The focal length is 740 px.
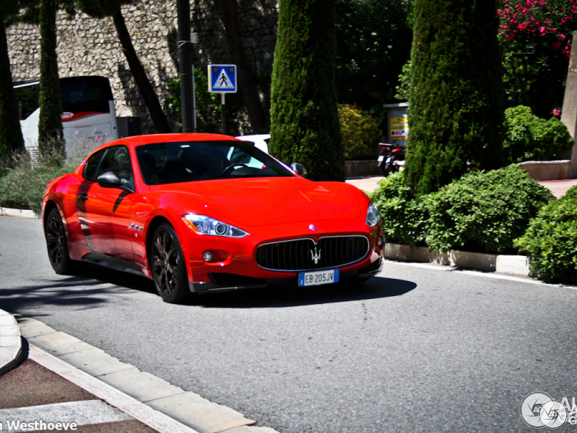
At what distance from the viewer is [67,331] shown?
606 cm

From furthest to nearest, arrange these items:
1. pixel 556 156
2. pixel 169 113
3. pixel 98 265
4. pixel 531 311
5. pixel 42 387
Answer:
1. pixel 169 113
2. pixel 556 156
3. pixel 98 265
4. pixel 531 311
5. pixel 42 387

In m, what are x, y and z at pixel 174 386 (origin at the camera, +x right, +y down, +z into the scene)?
(-0.70, 1.04, 4.55)

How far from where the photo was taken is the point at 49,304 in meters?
7.16

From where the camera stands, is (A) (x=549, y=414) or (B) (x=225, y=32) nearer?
(A) (x=549, y=414)

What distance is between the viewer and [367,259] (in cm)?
681

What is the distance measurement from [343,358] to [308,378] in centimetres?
46

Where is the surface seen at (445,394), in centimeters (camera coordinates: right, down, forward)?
(88, 100, 419)

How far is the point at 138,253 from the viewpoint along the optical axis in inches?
281

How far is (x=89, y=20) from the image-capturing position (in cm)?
3491

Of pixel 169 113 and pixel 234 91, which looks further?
pixel 169 113

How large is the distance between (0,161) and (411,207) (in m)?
15.0

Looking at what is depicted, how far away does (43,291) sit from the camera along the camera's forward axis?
309 inches

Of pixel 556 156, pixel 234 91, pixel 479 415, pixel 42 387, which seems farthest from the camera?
pixel 556 156

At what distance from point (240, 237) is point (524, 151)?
12022 mm

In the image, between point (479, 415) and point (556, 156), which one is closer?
point (479, 415)

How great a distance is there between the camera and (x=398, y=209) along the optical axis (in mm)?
9226

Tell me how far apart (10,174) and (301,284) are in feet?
45.2

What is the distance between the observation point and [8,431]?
12.6 ft

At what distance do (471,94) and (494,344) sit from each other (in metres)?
5.05

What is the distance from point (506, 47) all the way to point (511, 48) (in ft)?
0.39

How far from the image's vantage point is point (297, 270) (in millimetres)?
6461

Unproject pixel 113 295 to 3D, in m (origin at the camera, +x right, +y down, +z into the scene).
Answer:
(-1.76, 0.79, 7.47)
